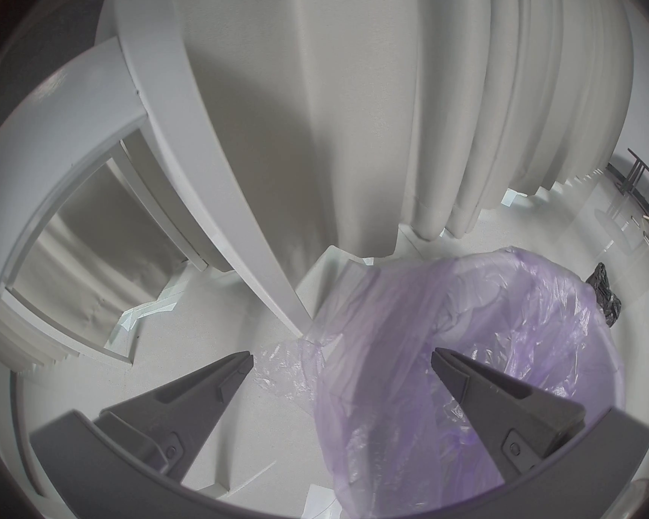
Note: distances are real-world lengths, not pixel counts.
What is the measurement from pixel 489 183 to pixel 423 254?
0.700 feet

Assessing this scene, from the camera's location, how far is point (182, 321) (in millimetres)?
396

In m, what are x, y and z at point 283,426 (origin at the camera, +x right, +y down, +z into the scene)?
(-0.070, 0.269, 0.256)

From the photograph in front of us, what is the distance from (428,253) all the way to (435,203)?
0.426ft

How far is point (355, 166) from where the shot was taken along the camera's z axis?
0.26 m

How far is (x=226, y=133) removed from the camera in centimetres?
16.6

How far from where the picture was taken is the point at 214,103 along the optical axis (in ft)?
0.45

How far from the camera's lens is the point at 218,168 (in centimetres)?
8.5

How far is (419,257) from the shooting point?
1.380 ft

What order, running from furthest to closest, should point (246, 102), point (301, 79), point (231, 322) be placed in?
point (231, 322)
point (301, 79)
point (246, 102)

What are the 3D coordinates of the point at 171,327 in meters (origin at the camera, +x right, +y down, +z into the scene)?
(-0.372, 0.163, 0.390)

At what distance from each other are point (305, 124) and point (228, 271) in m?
0.38

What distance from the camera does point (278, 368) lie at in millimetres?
315

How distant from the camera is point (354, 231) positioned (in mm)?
362

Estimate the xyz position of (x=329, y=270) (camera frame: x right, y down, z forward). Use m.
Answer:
(0.011, 0.024, 0.432)

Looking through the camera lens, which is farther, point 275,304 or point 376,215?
point 376,215

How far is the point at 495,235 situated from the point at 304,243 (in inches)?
20.25

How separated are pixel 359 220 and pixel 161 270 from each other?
48.6 cm

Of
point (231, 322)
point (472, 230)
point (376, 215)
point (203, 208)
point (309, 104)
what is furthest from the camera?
point (472, 230)

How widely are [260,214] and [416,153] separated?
29.0cm

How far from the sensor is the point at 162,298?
43.7 cm

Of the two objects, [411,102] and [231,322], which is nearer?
[411,102]

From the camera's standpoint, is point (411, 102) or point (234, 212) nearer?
point (234, 212)
